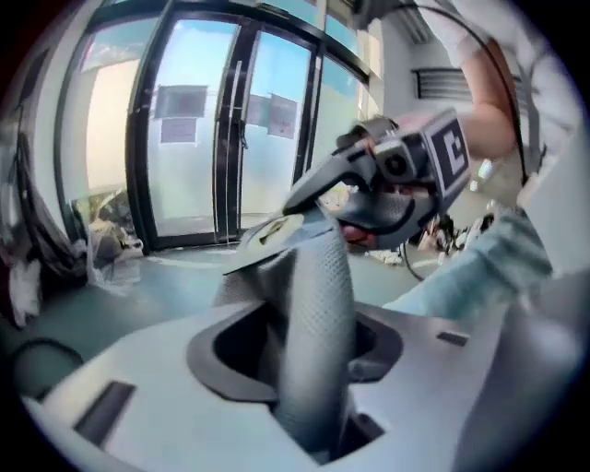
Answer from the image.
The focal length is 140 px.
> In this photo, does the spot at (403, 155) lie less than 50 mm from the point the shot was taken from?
No.
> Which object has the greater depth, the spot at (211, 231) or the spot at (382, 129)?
Probably the spot at (211, 231).
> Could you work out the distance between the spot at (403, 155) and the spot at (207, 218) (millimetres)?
Roughly 1429 mm in a straight line.
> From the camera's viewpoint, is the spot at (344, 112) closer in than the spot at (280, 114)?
No.
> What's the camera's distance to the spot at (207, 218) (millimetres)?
The spot at (207, 218) sits about 1188 mm away.
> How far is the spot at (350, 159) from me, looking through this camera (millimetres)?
About 133 mm from the camera.
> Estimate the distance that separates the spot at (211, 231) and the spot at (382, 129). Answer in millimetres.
Approximately 1444 mm.
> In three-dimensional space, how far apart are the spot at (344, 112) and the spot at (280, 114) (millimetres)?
Just about 918 mm.
